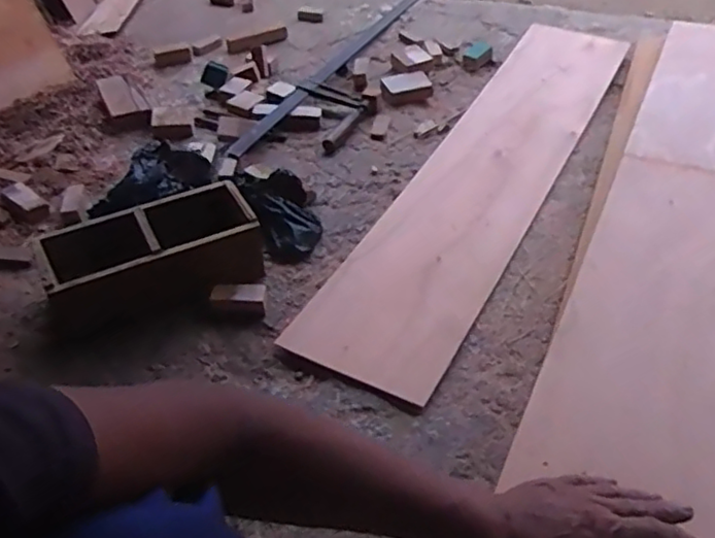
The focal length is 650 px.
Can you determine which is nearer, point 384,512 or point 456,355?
point 384,512

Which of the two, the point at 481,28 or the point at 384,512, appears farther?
the point at 481,28

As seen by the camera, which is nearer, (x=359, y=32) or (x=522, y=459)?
(x=522, y=459)

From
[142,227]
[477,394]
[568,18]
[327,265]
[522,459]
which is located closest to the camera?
[522,459]

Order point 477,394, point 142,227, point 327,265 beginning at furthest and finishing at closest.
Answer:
point 327,265 > point 142,227 > point 477,394

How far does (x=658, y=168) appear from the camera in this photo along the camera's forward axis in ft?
3.257

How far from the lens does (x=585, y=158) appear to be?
3.906 feet

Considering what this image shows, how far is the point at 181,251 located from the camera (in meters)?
0.895

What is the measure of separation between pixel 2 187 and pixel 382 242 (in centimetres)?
66.0

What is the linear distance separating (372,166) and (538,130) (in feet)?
1.067

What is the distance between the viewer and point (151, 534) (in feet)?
0.869

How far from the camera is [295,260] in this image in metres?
1.018

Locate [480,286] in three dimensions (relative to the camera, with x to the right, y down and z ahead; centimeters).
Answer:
(18.1, 2.5, 96.3)

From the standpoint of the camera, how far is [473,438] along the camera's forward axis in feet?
2.546

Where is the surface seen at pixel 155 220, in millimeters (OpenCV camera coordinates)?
(-291, -70, 927)

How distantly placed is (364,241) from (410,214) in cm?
10.0

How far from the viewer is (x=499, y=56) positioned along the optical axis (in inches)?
58.83

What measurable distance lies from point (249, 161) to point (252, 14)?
2.304 ft

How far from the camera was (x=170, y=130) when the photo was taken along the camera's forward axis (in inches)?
49.51

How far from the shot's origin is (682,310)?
0.778 m

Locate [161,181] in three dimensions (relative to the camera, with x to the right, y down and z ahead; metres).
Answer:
(-0.332, -0.147, 1.093)

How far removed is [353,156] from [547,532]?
0.873 m

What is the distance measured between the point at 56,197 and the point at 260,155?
1.191 feet
